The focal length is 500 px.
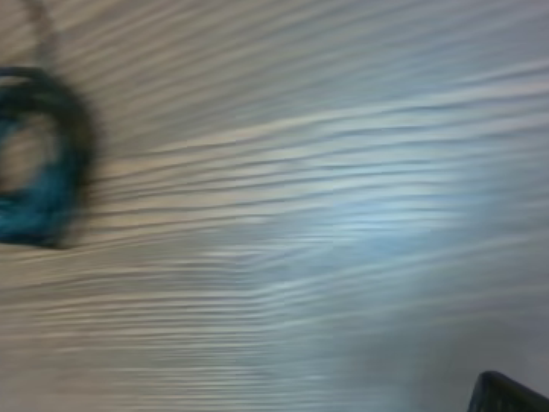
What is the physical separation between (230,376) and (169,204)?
0.11 metres

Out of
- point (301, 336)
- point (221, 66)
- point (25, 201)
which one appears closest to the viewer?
point (301, 336)

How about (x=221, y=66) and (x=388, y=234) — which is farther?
(x=221, y=66)

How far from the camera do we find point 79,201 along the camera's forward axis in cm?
31.1

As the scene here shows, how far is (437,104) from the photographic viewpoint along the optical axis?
25.9cm

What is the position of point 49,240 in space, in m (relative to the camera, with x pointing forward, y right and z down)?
(0.314, -0.149, 0.023)

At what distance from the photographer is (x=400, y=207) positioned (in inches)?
10.22

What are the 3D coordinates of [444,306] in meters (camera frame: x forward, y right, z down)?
(0.250, 0.083, 0.050)

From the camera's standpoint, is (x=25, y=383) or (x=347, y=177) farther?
(x=25, y=383)

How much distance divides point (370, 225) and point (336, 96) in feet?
0.24

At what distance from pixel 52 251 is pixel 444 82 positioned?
10.08 inches

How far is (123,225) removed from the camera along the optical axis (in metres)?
0.30

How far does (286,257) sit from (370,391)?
0.265ft

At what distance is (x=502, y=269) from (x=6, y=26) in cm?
35.6

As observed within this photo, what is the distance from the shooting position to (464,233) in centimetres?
25.1

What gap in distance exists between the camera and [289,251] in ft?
0.89

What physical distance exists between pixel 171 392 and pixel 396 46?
0.759 feet

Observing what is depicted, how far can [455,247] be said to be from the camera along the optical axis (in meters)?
0.25

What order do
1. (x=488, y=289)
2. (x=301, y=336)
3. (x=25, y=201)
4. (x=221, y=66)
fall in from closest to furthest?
(x=488, y=289), (x=301, y=336), (x=221, y=66), (x=25, y=201)

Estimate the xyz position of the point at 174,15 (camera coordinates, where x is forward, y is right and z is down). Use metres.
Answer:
(0.305, -0.063, -0.119)

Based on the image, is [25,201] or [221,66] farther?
[25,201]

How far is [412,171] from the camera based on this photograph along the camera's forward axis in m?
0.26

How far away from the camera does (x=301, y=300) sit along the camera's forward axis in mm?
268
